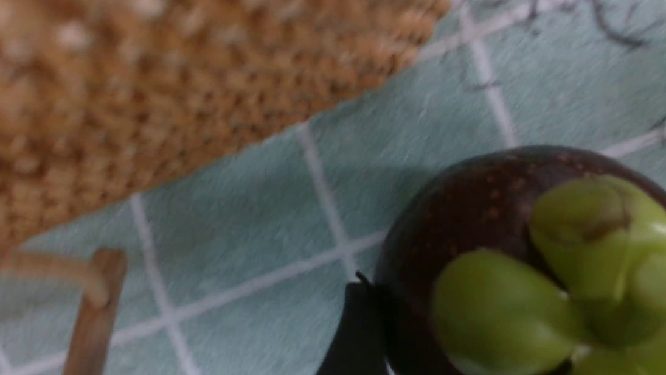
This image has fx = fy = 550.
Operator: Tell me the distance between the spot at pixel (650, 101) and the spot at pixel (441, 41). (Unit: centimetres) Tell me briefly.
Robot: Around 5.5 cm.
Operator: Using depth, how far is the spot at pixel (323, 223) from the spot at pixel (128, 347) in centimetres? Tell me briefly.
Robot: Approximately 6.0 cm.
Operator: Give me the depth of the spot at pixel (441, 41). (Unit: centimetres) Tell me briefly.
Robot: The spot at pixel (441, 41) sits about 14.6 cm away.
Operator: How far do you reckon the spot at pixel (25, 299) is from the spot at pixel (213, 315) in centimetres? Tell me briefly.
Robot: 5.1 cm
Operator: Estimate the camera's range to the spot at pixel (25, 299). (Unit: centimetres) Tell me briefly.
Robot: Somewhere near 14.5 cm.
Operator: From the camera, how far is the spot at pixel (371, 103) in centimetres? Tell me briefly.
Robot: About 14.5 cm from the camera.
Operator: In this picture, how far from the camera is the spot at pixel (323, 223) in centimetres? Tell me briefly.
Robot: It's roughly 14.3 cm from the lens.
